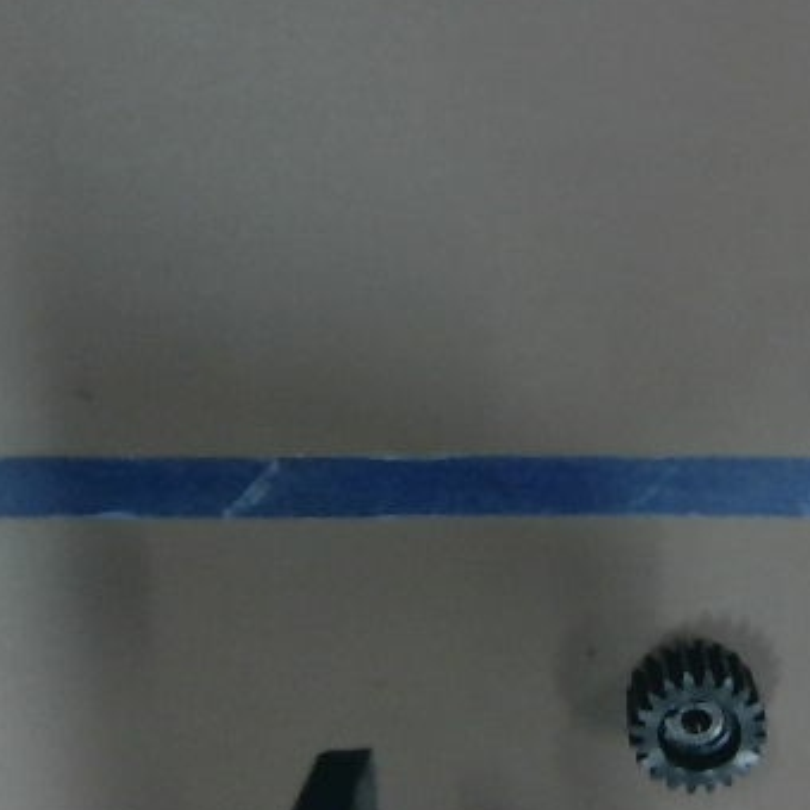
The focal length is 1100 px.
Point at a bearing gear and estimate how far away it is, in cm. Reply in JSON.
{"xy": [694, 701], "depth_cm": 17.4}
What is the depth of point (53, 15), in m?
0.154
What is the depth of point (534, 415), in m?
0.170
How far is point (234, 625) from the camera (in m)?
0.179
